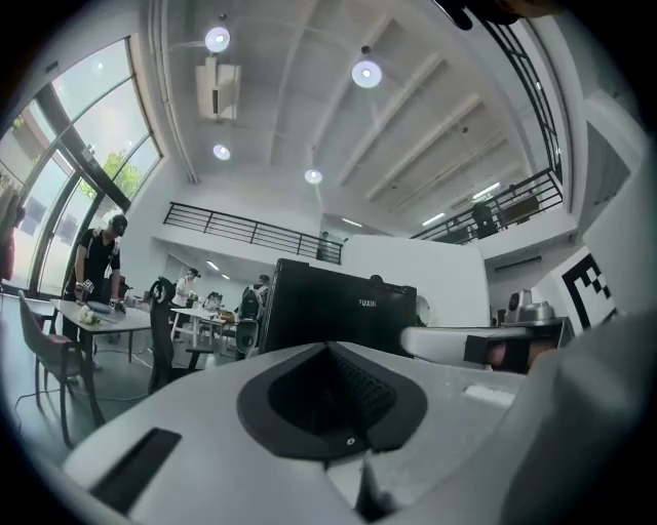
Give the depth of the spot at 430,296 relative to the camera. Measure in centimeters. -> I'd say 221.8 cm.
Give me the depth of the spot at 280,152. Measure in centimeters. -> The depth is 476.5 cm.
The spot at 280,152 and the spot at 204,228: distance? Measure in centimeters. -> 370.1 cm
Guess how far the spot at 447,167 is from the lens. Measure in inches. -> Its depth is about 170.8 in.
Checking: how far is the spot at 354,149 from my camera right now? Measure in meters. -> Depth: 4.642 m.
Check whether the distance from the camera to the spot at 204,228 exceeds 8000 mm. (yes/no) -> no
